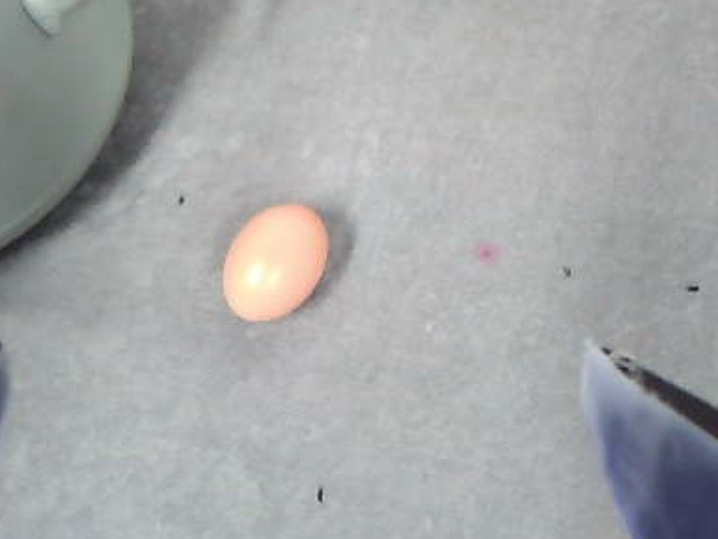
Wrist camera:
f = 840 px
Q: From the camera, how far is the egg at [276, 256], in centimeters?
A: approx. 37.4 cm
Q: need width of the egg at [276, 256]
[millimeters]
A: approx. 46 mm
